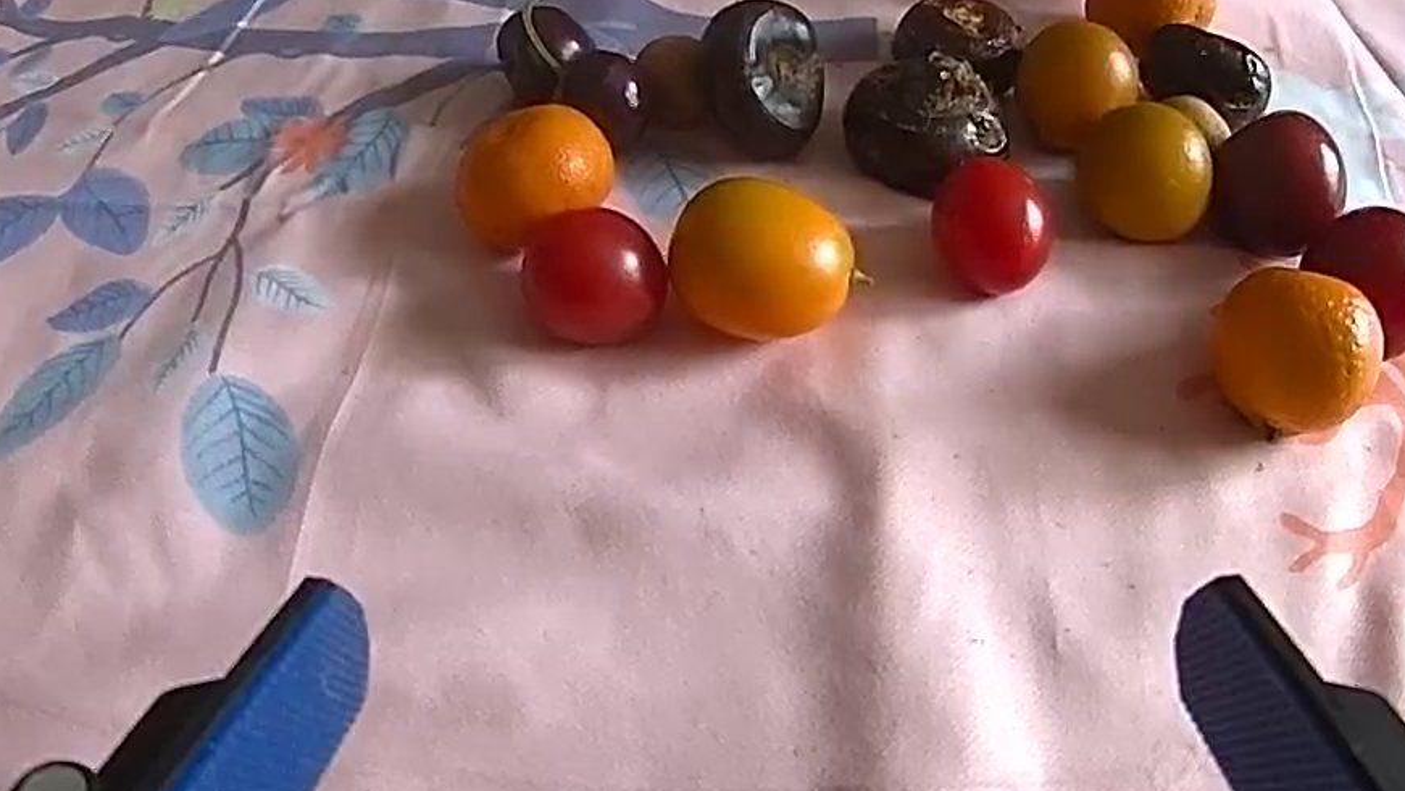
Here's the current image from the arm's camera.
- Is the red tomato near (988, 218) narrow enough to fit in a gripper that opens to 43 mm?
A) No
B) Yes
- B)
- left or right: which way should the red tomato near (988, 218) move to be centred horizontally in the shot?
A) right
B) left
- B)
